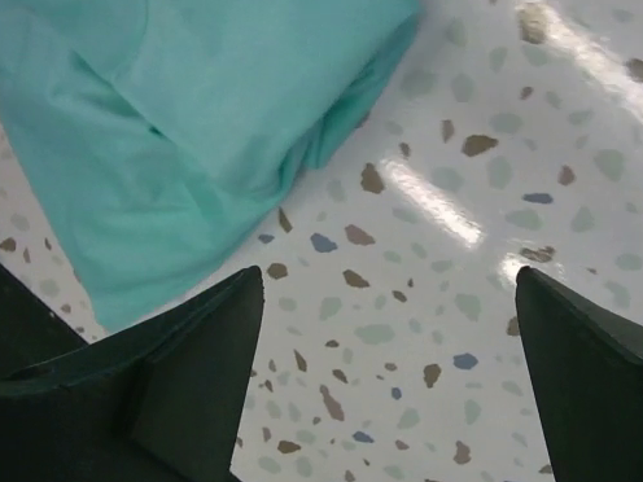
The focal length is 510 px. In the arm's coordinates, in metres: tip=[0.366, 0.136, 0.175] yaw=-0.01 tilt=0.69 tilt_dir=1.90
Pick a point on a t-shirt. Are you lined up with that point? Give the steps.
T-shirt: at (188, 69)
Going straight down, the gripper lands at: (463, 188)
Gap right in the picture ~ -0.162 m
Gap up in the picture ~ 0.069 m
Picture right, in the arm's axes = (cos(yaw), sin(yaw)) = (cos(-0.01), sin(-0.01)) = (1.000, -0.010)
Picture up, in the arm's axes = (-sin(yaw), cos(yaw)) = (0.010, 1.000)
Move = gap right * picture right + gap up * picture up = -0.162 * (1.000, -0.010) + 0.069 * (0.010, 1.000) = (-0.161, 0.071) m
New position = tip + move = (0.366, 0.136) + (-0.161, 0.071) = (0.205, 0.207) m
Distance to move = sqrt((-0.161)**2 + 0.071**2) = 0.176 m
Lined up (within 0.02 m)? 0.176 >= 0.02, so no
